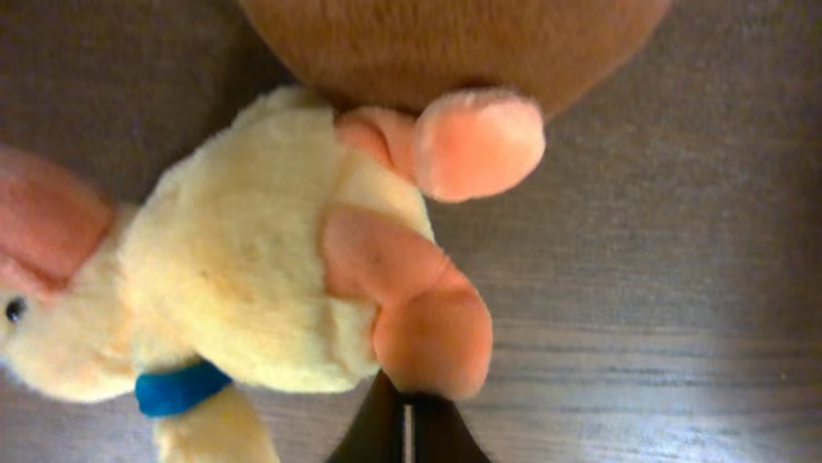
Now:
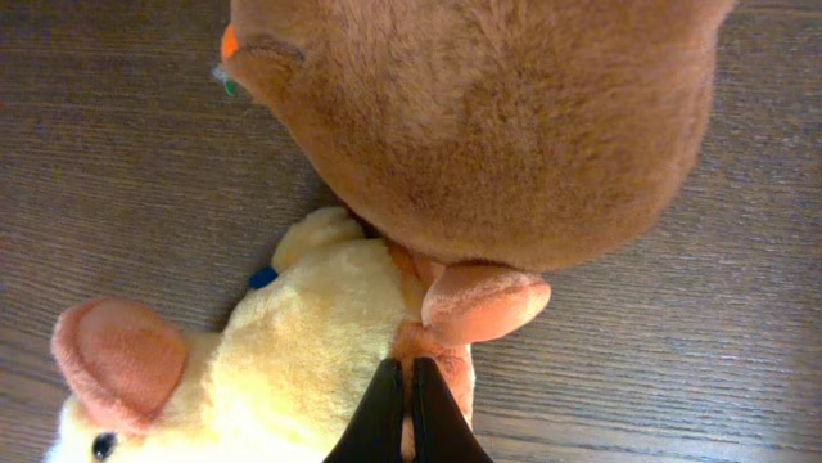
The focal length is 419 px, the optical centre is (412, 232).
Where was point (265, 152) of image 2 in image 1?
[196, 42]
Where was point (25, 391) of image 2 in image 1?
out of view
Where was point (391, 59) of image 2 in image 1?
out of view
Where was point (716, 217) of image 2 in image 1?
[681, 109]
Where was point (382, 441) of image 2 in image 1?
on the gripper
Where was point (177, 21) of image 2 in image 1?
out of view
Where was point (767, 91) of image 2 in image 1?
out of view
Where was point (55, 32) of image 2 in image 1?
out of view
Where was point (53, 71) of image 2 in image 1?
out of view
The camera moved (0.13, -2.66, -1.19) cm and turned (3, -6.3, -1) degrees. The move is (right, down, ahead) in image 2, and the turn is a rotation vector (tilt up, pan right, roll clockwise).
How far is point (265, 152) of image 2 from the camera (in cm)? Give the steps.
Same point in image 1: (196, 42)
Lens distortion: small
Without the rotation = (196, 42) rotated by (-3, 6.3, 1) degrees = (258, 73)
Disparity in y = 73 - 152 = -79 px
Pixels from centre = 73 - 232 = -159 px
Depth = (focal length * move down - pixels from centre * move ahead) / disparity = (419 * (-2.66) - (-159) * (-1.19)) / (-79) = (-1114.54 - 189.21) / (-79) = -1303.75 / (-79) = 16.5 cm
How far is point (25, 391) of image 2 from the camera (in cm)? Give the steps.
Same point in image 1: out of view, so can't triangulate
Depth ~ 17.7 cm
